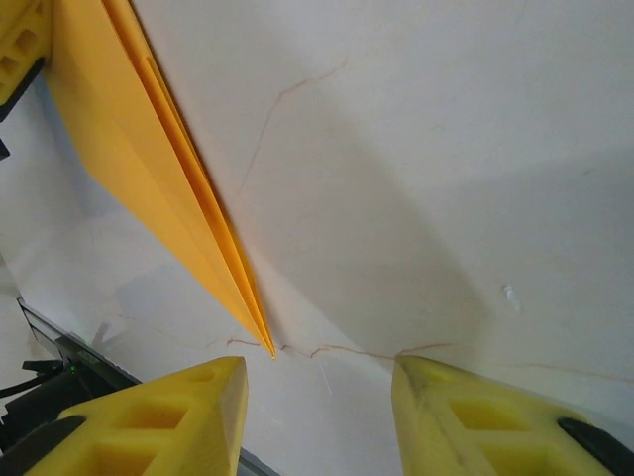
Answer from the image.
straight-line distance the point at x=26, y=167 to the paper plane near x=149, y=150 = 190 millimeters.
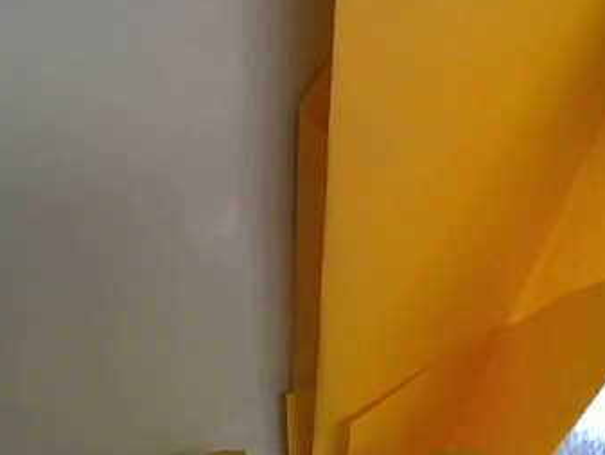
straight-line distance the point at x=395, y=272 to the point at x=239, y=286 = 29 millimeters.
